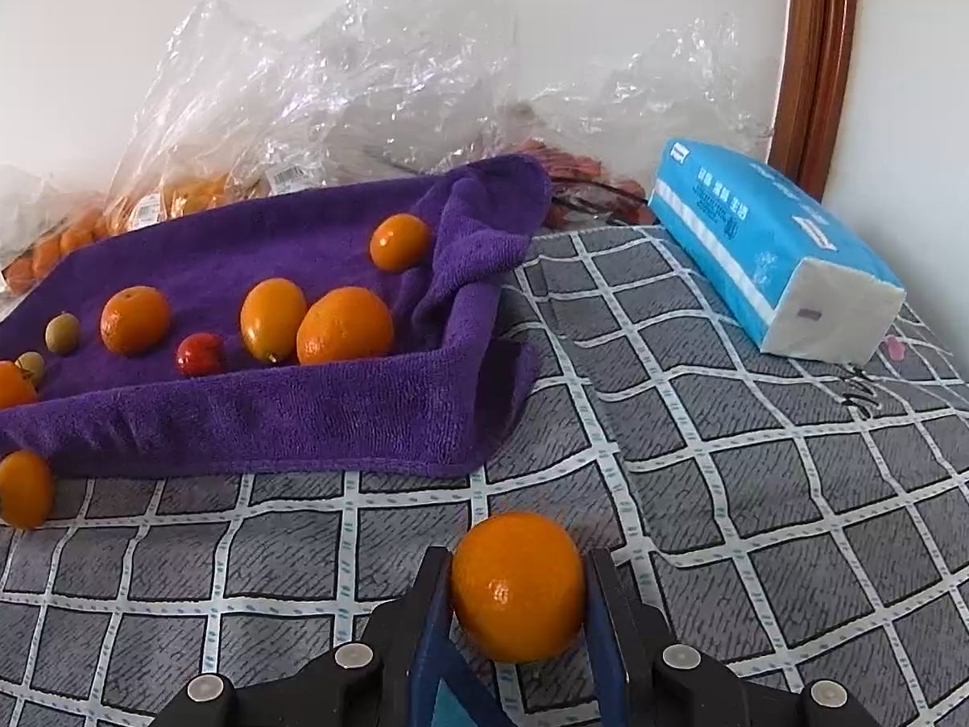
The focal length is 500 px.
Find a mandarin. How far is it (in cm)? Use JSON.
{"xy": [516, 585], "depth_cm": 10.2}
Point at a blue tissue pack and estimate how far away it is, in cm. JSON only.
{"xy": [750, 251], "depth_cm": 20.4}
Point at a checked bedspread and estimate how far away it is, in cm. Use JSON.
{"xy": [789, 500], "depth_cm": 15.2}
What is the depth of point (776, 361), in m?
0.209
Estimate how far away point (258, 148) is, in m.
0.303
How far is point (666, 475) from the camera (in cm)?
15.8
